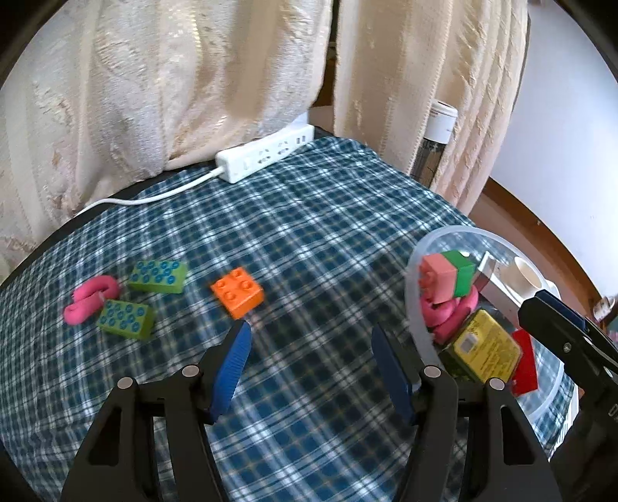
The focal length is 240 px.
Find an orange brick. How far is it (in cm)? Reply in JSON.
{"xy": [236, 290], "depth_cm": 18.5}
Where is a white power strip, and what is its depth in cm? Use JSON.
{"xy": [243, 161], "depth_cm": 30.6}
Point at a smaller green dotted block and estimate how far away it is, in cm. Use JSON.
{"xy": [127, 319], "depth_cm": 16.0}
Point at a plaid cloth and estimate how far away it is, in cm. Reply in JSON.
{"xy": [325, 227], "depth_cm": 26.3}
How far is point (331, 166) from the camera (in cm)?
36.0
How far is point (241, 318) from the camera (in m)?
0.190
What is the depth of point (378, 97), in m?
0.404
